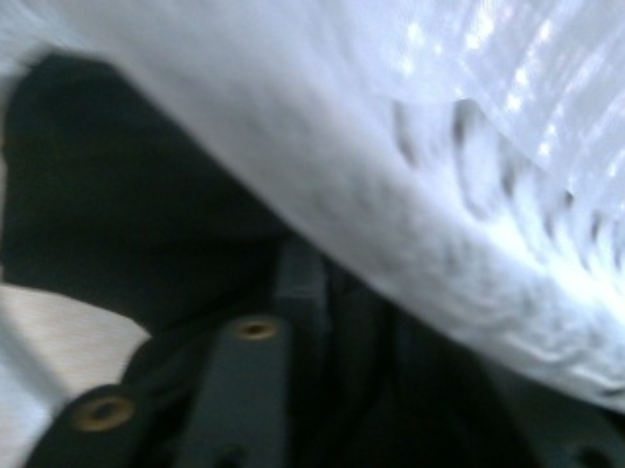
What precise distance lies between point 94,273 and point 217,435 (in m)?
0.069

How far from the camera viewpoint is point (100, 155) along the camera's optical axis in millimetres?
103

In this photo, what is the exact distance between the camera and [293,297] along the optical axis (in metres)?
0.074

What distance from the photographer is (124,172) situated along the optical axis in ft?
0.333

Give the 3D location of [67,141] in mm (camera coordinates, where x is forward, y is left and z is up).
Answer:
(104, 61, 23)

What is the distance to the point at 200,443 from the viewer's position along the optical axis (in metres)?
0.047

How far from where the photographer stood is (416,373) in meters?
0.067

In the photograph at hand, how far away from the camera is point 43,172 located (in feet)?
0.336

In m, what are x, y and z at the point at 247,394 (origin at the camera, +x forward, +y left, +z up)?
(0.054, 0.008, -0.020)

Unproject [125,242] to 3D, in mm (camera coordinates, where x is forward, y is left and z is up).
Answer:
(101, 45, -2)

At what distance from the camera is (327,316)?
7.4cm

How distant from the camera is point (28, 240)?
102 millimetres

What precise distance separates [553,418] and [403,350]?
23 mm

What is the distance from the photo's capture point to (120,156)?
0.103 metres

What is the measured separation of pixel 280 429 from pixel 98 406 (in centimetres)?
2.5

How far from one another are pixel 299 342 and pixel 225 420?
0.022m
